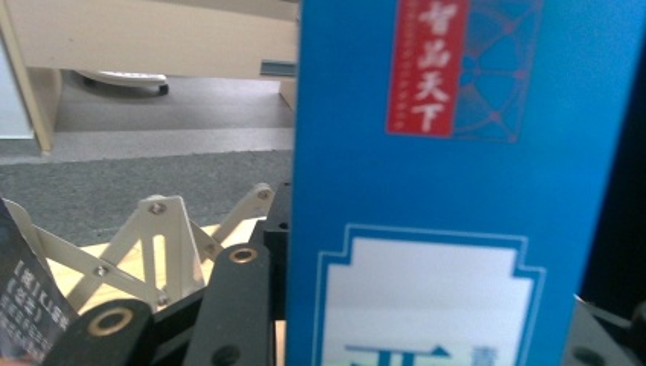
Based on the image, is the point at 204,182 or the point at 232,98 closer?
the point at 204,182

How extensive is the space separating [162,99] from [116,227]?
34.69 inches

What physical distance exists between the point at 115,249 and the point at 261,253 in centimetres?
17.0

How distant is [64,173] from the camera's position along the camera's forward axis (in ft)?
3.87

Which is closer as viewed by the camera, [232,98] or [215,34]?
[215,34]

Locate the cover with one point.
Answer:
[459,189]

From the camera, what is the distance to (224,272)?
0.08 meters

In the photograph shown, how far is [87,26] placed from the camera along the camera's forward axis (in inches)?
41.33

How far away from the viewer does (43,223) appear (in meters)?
1.01

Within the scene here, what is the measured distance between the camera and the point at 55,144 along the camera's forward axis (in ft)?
4.18

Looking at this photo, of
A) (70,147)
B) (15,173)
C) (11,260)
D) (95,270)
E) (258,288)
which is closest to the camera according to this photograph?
(258,288)

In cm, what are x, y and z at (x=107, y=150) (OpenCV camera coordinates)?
(-87.2, -13.3, 132.3)

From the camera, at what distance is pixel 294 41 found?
1382 millimetres

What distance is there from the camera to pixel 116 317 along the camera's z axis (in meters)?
0.06

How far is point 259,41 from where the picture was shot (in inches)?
51.96

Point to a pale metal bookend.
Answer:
(156, 246)

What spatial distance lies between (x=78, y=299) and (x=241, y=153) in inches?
53.28

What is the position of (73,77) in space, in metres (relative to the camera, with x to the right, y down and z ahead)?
(-1.257, -0.534, 1.649)

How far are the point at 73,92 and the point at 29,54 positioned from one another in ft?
1.91
